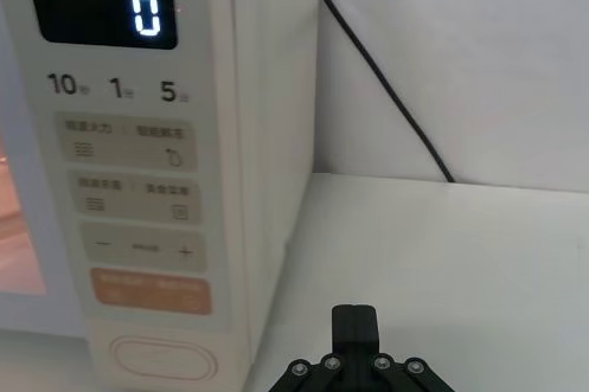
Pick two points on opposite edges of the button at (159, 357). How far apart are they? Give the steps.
Physical size: about 5.7 cm
Endpoints: (112, 352), (216, 365)
Size in pixels = sqrt((216 - 112)^2 + (365 - 352)^2) = 105 px
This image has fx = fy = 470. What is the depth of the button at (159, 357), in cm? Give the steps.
Distance from the camera = focal length * physical size / size in pixels = 470 * 5.7 / 105 = 25.5 cm
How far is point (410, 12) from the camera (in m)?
0.437
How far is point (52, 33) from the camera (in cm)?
17.2
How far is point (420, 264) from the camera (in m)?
0.392
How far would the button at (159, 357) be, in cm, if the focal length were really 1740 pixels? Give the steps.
Distance from the camera = focal length * physical size / size in pixels = 1740 * 5.7 / 105 = 94.5 cm
